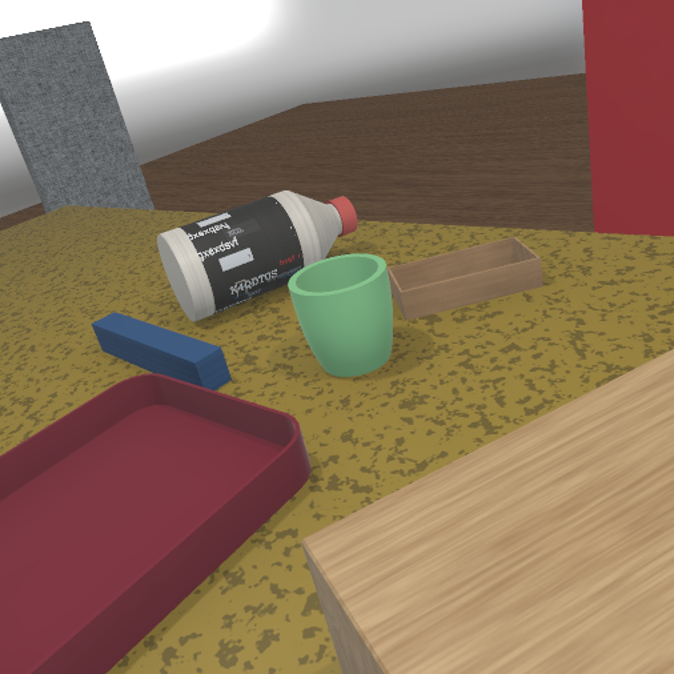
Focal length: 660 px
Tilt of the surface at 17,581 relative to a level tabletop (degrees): 0°
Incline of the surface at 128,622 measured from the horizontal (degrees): 90°
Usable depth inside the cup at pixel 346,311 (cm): 5.3 cm
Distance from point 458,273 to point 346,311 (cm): 14.0 cm
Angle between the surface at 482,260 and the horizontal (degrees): 90°
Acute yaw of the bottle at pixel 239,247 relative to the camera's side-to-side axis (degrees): 29°
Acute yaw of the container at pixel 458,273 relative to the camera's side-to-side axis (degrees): 7°
